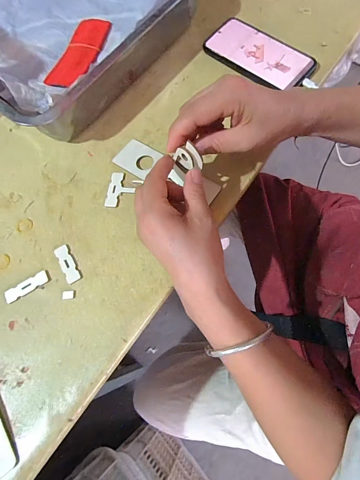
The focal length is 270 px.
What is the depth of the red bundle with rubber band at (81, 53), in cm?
42.1
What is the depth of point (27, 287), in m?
0.31
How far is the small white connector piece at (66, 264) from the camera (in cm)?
32.0
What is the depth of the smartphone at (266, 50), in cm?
40.4
